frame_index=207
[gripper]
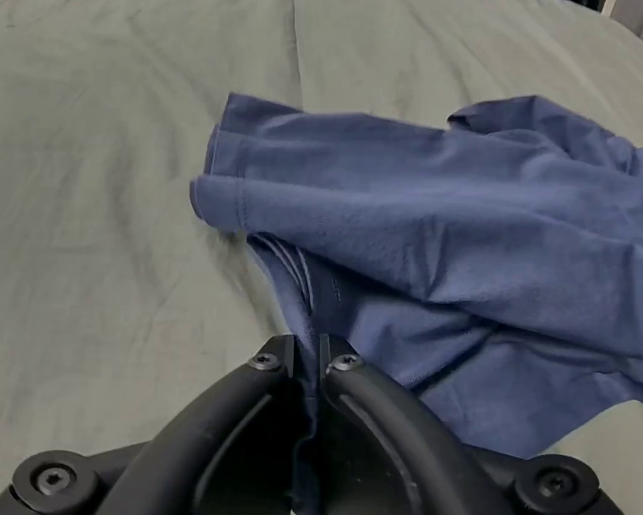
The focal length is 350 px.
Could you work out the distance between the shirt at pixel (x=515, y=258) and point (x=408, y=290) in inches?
2
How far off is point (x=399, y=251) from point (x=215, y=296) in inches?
3
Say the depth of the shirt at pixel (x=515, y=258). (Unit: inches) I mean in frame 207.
6
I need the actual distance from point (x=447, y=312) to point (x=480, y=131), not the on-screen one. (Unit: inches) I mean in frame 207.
6
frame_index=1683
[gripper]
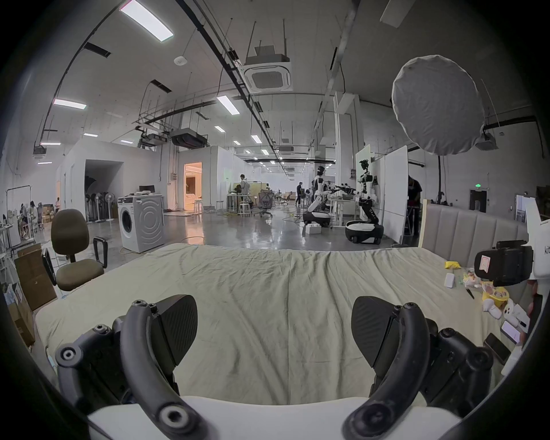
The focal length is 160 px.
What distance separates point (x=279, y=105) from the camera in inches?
233
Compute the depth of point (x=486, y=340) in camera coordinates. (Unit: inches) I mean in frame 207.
6
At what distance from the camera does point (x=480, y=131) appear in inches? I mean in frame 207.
9
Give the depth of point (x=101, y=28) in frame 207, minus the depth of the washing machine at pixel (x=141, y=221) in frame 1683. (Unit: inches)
-61
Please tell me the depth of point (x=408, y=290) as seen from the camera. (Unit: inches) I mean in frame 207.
6
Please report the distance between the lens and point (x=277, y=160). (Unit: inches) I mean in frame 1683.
275
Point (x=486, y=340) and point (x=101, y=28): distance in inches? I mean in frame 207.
20
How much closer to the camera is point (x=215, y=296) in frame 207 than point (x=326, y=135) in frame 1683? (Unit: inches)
246
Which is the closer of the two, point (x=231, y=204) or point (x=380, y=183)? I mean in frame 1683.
point (x=380, y=183)
